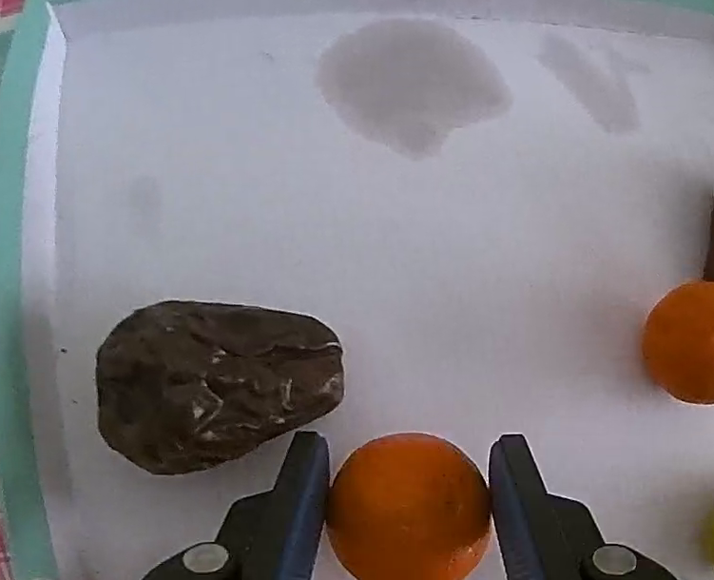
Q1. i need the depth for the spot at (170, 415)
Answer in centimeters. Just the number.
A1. 10.8

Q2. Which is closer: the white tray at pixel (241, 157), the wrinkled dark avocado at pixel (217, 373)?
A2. wrinkled dark avocado

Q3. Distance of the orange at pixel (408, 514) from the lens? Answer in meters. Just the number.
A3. 0.104

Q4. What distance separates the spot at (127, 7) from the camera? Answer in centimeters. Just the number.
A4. 14.9

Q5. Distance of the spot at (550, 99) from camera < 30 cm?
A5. Yes

